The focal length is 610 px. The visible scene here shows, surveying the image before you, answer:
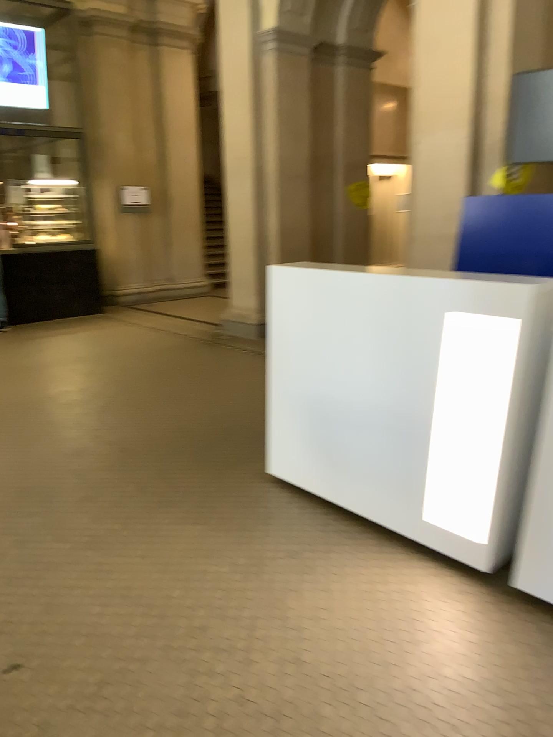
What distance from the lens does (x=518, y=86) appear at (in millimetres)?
3803

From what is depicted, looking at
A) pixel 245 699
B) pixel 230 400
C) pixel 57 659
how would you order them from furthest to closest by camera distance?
pixel 230 400, pixel 57 659, pixel 245 699

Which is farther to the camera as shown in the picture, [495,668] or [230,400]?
[230,400]

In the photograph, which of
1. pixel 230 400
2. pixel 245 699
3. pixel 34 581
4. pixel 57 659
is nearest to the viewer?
pixel 245 699

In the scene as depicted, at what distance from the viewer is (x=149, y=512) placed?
9.77ft

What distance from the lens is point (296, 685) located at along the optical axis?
1887 millimetres

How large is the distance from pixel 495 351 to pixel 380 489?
889 mm

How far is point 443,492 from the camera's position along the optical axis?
2.48 meters

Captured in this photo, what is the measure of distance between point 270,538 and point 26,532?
113cm

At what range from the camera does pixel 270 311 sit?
2975 millimetres

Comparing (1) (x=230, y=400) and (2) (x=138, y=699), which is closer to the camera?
(2) (x=138, y=699)

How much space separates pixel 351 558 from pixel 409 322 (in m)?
1.01

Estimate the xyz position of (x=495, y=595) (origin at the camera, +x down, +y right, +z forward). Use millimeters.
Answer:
(864, 819, 2309)

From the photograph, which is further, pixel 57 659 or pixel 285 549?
pixel 285 549

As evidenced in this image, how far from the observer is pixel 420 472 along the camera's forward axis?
8.27 feet

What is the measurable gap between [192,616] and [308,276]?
148cm

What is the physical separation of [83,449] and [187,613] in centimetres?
183

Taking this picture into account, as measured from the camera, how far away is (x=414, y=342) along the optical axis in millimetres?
2393

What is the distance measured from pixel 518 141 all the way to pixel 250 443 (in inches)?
99.0

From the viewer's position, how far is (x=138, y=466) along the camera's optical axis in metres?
3.52

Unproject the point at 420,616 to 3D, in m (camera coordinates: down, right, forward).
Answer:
(0.89, 0.51, 2.19)

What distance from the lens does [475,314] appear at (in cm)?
216

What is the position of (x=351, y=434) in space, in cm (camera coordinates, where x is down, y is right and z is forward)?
(31, 33, 278)
